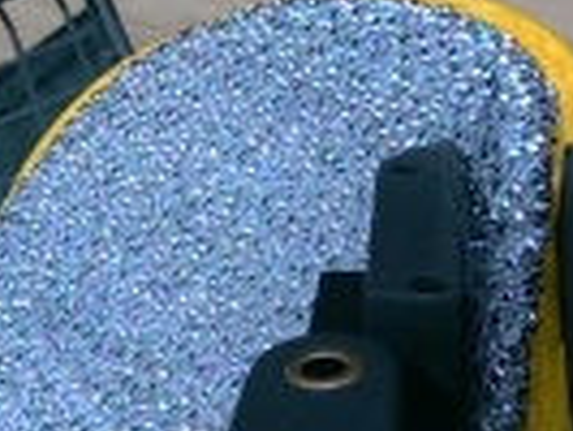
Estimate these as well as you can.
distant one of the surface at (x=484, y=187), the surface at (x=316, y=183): The surface at (x=316, y=183)
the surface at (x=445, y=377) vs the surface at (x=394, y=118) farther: The surface at (x=394, y=118)
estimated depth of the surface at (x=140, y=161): 155 mm
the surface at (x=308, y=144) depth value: 136 mm
